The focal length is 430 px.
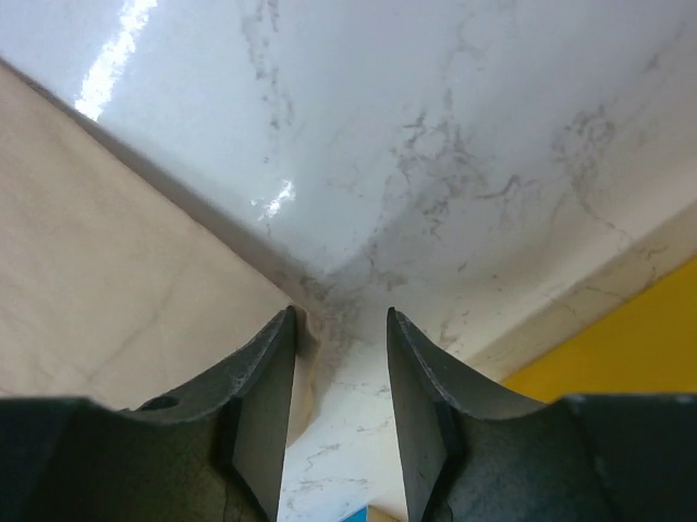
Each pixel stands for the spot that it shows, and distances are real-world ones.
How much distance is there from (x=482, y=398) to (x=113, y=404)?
0.189 metres

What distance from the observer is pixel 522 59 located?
119mm

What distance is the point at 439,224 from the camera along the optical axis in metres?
0.147

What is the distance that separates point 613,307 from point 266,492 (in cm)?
14.0

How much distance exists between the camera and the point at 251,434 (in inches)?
3.04

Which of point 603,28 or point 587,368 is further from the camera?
point 587,368

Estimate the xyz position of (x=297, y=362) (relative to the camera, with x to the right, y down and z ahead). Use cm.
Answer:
(-2.1, 4.3, 18.3)

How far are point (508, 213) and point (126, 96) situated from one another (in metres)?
0.128

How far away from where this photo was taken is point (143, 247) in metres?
0.158

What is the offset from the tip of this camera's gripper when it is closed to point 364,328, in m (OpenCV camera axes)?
(0.009, 0.006, 0.023)

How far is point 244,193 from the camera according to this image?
145mm

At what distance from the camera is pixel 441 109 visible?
0.127 metres

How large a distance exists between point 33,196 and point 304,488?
19.1 cm

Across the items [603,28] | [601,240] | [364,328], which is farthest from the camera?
[364,328]

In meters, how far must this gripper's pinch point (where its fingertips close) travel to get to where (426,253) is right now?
0.039

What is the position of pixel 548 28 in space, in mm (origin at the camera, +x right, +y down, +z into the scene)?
(55, -64, 115)

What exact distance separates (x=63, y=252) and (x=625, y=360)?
0.666 ft

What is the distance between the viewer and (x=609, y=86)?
0.397 feet

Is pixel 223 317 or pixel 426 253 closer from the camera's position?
pixel 426 253

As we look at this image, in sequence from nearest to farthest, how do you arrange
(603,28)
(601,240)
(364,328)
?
(603,28) → (601,240) → (364,328)

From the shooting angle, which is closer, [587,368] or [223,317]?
[587,368]

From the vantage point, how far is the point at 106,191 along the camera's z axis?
0.148 metres

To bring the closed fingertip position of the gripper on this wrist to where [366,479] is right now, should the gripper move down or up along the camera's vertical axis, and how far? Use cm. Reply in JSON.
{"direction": "down", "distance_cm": 9.5}

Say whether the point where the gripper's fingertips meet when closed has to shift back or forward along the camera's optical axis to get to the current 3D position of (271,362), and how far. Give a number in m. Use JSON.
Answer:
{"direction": "back", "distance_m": 0.051}

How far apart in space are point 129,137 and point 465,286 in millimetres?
127

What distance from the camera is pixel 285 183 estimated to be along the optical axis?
0.142 metres

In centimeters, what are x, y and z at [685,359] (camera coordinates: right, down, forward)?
(9.6, 2.8, 11.9)
